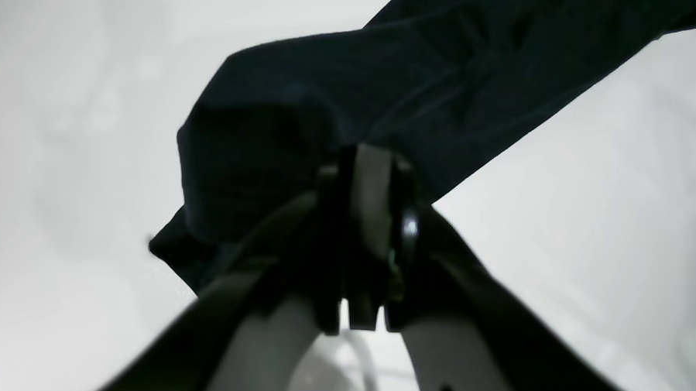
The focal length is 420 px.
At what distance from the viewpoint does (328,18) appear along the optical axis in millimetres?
336

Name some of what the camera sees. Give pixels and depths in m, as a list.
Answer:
- t-shirt [471, 32]: 0.339 m

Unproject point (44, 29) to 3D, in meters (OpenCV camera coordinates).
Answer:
(-0.226, -0.123, 0.321)

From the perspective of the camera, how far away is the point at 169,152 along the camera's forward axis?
1.075 feet

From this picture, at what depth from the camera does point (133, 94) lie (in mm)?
326

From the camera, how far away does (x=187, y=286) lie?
32.7 centimetres

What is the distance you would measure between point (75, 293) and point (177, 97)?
0.553 ft

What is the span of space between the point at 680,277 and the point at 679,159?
103mm

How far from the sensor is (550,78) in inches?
13.79

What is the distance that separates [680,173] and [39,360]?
0.547 m

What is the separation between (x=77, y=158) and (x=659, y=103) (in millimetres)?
478

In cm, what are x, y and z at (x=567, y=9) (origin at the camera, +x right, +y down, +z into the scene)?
(18.0, -15.2, 34.7)

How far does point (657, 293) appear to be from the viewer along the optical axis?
1.163 ft

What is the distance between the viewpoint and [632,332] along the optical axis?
0.351m

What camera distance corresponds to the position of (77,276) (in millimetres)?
322
